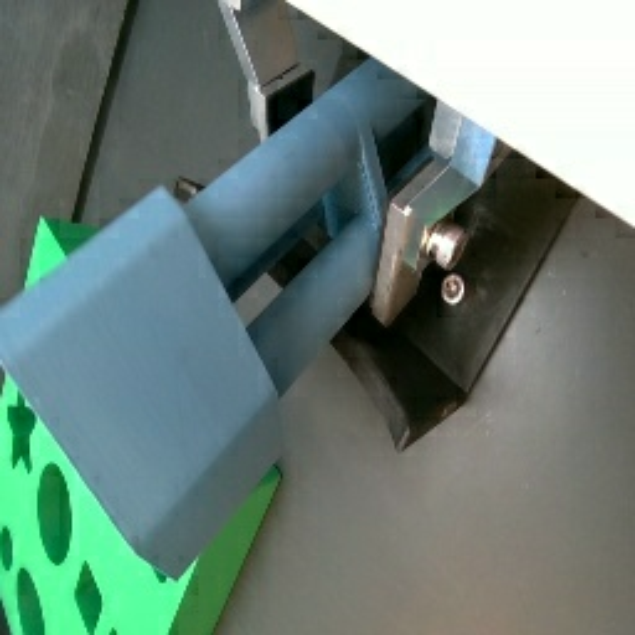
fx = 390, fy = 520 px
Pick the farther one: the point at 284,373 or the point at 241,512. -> That's the point at 241,512.
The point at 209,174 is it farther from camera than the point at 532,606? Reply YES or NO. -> YES
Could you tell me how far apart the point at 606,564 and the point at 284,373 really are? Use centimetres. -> roughly 13.0cm
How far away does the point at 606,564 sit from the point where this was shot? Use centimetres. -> About 14.0cm.
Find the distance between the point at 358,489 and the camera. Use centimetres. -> 19.5cm or so.
